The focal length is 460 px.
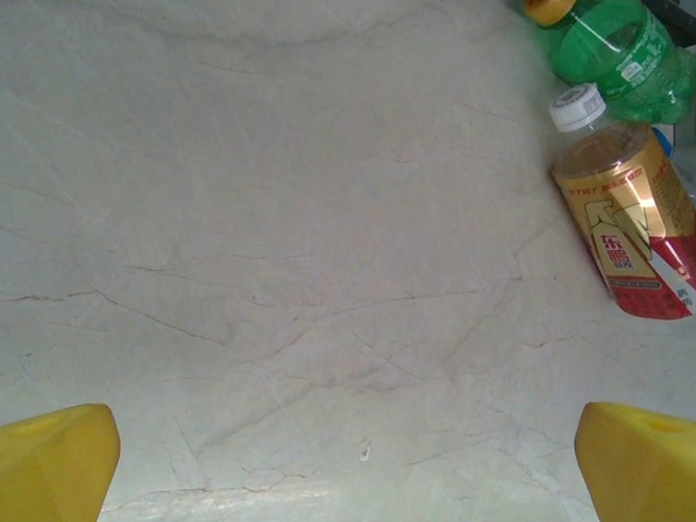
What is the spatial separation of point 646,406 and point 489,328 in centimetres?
21.9

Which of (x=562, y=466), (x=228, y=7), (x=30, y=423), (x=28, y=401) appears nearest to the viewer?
(x=30, y=423)

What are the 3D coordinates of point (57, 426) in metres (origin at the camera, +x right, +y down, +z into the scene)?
(-0.050, 0.029, 0.078)

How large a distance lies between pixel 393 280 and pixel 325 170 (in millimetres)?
74

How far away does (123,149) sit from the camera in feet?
0.628

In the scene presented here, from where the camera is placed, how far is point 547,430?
0.337 m

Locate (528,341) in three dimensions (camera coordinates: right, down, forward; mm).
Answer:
(128, 57, 325)

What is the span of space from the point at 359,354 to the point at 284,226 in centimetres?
8.2

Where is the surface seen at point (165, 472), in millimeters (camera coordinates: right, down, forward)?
(-80, 93, 200)

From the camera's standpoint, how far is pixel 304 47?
23.4 centimetres

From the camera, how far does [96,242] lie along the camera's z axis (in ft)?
0.610

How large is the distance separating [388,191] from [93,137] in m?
0.150

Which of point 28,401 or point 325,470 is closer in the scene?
point 28,401

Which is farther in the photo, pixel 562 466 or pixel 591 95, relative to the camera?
pixel 562 466

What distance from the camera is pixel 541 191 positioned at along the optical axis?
33.3 centimetres

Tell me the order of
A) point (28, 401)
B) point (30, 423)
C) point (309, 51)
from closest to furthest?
point (30, 423) → point (28, 401) → point (309, 51)

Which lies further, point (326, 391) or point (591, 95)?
point (591, 95)

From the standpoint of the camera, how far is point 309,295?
0.775ft

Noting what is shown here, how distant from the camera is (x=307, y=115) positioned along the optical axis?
9.28 inches

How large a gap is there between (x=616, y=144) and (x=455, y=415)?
7.96 inches

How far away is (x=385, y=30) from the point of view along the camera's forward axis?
261 millimetres

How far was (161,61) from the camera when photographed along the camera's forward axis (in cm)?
19.9

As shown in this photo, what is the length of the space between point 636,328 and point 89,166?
429mm
